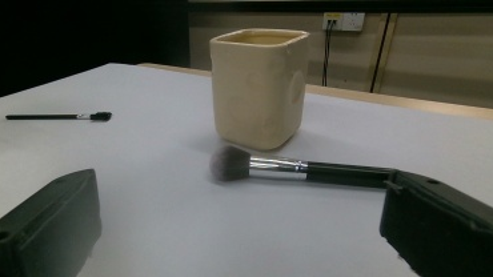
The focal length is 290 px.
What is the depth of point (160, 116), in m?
0.41
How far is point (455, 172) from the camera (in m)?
0.25
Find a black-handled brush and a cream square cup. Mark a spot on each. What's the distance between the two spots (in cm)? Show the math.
Black-handled brush: at (233, 163), depth ≈ 25.9 cm
Cream square cup: at (259, 56), depth ≈ 25.1 cm
Difference across the image ≈ 9.5 cm
Depth difference = 25.9 − 25.1 = 0.8 cm
Total distance = √(difference across the image² + depth difference²) = √(9.5² + 0.8²) = 9.5 cm
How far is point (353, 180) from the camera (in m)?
0.24
